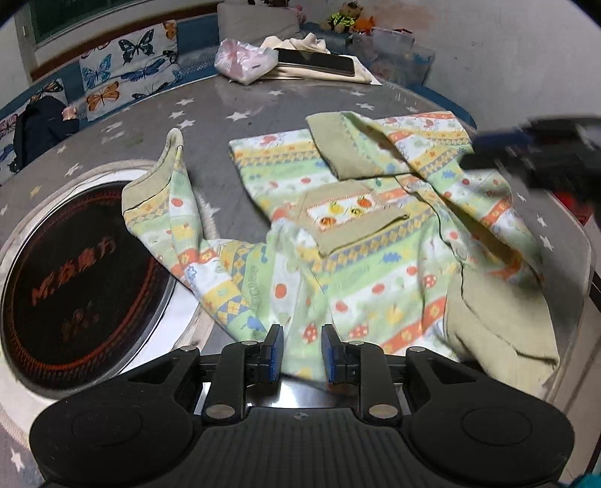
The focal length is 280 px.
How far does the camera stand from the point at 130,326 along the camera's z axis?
0.174 metres

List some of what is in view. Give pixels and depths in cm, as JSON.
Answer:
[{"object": "grey star-print table", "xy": [263, 101], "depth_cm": 36.7}, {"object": "round black hob", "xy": [79, 270], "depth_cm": 19.6}]

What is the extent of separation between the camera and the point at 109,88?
1037 millimetres

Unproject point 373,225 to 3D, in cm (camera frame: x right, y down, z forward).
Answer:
(5.8, -3.1, 21.9)

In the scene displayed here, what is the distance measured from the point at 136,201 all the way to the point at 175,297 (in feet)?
0.343

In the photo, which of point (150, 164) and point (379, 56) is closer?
point (150, 164)

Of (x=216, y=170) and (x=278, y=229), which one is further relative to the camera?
(x=216, y=170)

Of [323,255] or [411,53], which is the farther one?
[411,53]

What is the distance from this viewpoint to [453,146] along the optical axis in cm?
31.7

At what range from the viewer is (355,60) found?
540 millimetres

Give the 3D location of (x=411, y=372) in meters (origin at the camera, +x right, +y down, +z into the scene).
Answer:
(0.037, 0.037, 0.085)

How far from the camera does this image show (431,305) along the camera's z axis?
17.6 centimetres

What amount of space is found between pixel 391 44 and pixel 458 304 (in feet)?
5.122

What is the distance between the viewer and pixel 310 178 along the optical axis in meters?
0.256

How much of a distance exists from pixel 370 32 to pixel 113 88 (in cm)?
148.4

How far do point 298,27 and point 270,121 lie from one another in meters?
1.925

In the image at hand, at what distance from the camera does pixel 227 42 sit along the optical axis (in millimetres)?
382

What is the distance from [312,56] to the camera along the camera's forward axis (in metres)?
0.447
